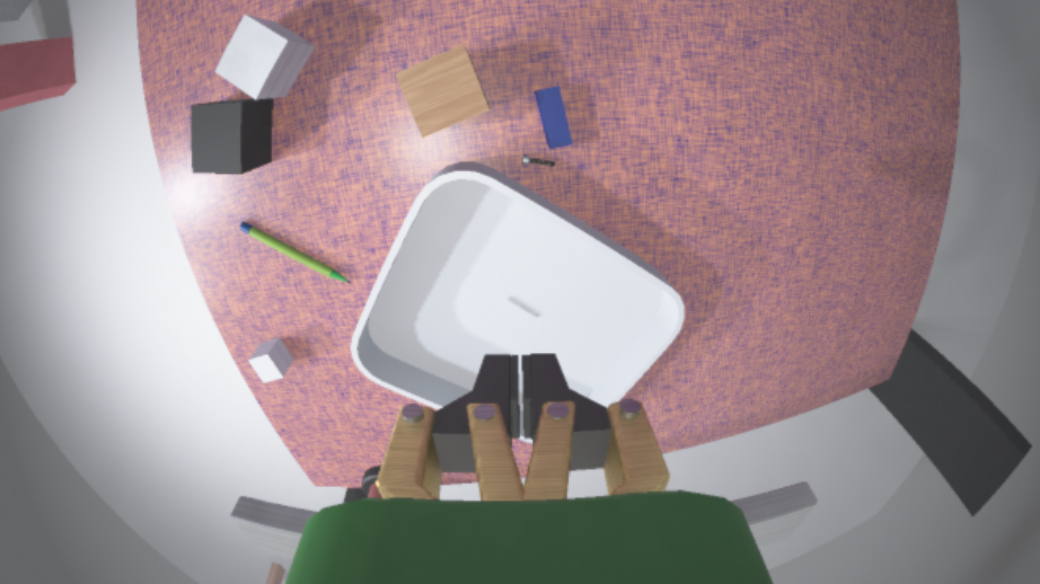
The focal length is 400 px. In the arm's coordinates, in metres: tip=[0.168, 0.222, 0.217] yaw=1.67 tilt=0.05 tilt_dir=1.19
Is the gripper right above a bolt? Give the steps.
Bolt: at (536, 160)
Going straight down, the gripper lands at: (503, 187)
Offset right in the image ≈ 0.030 m
Offset up in the image ≈ 0.014 m
Image right, in the arm's axes = (cos(yaw), sin(yaw)) = (cos(1.67), sin(1.67)) = (-0.099, 0.995)
Image up, in the arm's axes = (-sin(yaw), cos(yaw)) = (-0.995, -0.099)
Move = offset right × image right + offset up × image up = 0.030 × (-0.099, 0.995) + 0.014 × (-0.995, -0.099) = (-0.017, 0.028) m
Target = tip + move = (0.168, 0.222) + (-0.017, 0.028) = (0.151, 0.250) m
Length of the move = √((-0.017)² + 0.028²) = 0.033 m
Lined up (within 0.02 m)? 0.033 ≥ 0.02, so no
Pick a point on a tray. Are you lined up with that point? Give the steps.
Tray: at (523, 264)
Going straight down, the gripper lands at: (503, 187)
Offset right in the image ≈ 0.019 m
Offset up in the image ≈ -0.085 m
Image right, in the arm's axes = (cos(yaw), sin(yaw)) = (cos(1.67), sin(1.67)) = (-0.099, 0.995)
Image up, in the arm's axes = (-sin(yaw), cos(yaw)) = (-0.995, -0.099)
Move = offset right × image right + offset up × image up = 0.019 × (-0.099, 0.995) + (-0.085) × (-0.995, -0.099) = (0.083, 0.027) m
Target = tip + move = (0.168, 0.222) + (0.083, 0.027) = (0.251, 0.249) m
Length of the move = √(0.083² + 0.027²) = 0.087 m
Lined up (within 0.02 m)? 0.087 ≥ 0.02, so no
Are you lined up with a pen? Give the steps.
Pen: at (291, 251)
Going straight down, the gripper lands at: (503, 187)
Offset right in the image ≈ -0.212 m
Offset up in the image ≈ -0.056 m
Image right, in the arm's axes = (cos(yaw), sin(yaw)) = (cos(1.67), sin(1.67)) = (-0.099, 0.995)
Image up, in the arm's axes = (-sin(yaw), cos(yaw)) = (-0.995, -0.099)
Move = offset right × image right + offset up × image up = -0.212 × (-0.099, 0.995) + (-0.056) × (-0.995, -0.099) = (0.077, -0.205) m
Target = tip + move = (0.168, 0.222) + (0.077, -0.205) = (0.245, 0.017) m
Length of the move = √(0.077² + (-0.205)²) = 0.219 m
Lined up (within 0.02 m)? 0.219 ≥ 0.02, so no
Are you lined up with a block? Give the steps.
Block: at (553, 116)
Going straight down, the gripper lands at: (503, 187)
Offset right in the image ≈ 0.041 m
Offset up in the image ≈ 0.053 m
Image right, in the arm's axes = (cos(yaw), sin(yaw)) = (cos(1.67), sin(1.67)) = (-0.099, 0.995)
Image up, in the arm's axes = (-sin(yaw), cos(yaw)) = (-0.995, -0.099)
Move = offset right × image right + offset up × image up = 0.041 × (-0.099, 0.995) + 0.053 × (-0.995, -0.099) = (-0.057, 0.036) m
Target = tip + move = (0.168, 0.222) + (-0.057, 0.036) = (0.111, 0.258) m
Length of the move = √((-0.057)² + 0.036²) = 0.067 m
Lined up (within 0.02 m)? 0.067 ≥ 0.02, so no
